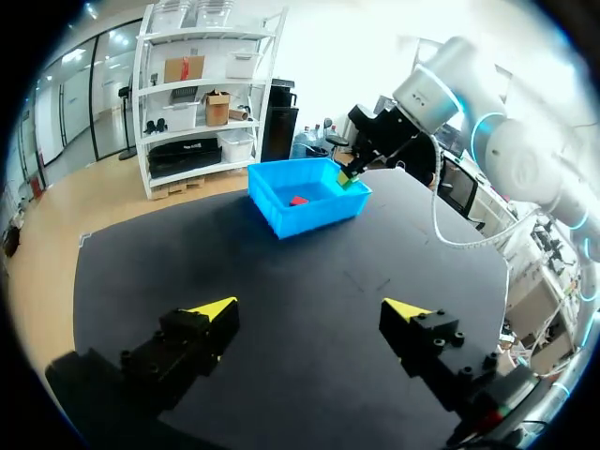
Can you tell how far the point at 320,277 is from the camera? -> 30.3 cm
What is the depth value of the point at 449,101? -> 17.5 cm
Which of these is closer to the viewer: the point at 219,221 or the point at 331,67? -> The point at 219,221
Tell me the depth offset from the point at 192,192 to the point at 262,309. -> -121.2 cm
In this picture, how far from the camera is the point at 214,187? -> 155.5 cm
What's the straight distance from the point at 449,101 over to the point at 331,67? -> 241.5 cm
